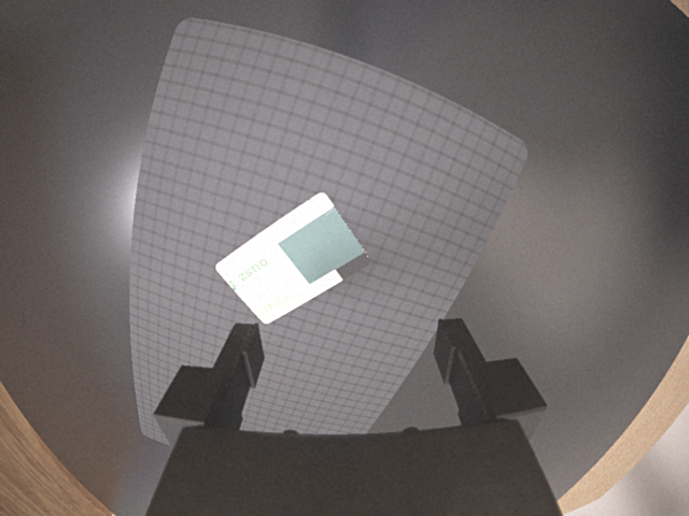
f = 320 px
**Question:** Which is farther from the spot the photo was taken from, the card @ (294,259) or pixel (273,119)?
**Answer:** the card @ (294,259)

**Question:** the depth at pixel (543,286)? (in centimeters)
**Answer:** roughly 21.6 cm

**Question:** How far off is the card @ (294,259) from pixel (303,371)? (in centimeters)
**Answer:** roughly 9.6 cm

**Question:** Depth to pixel (303,371), please. (in centimeters)
**Answer:** roughly 23.9 cm

**Question:** When you look at this photo, can you tell me which of the two, pixel (286,253) or pixel (58,361), is positioned farther away from the camera that took it?
**Answer:** pixel (58,361)

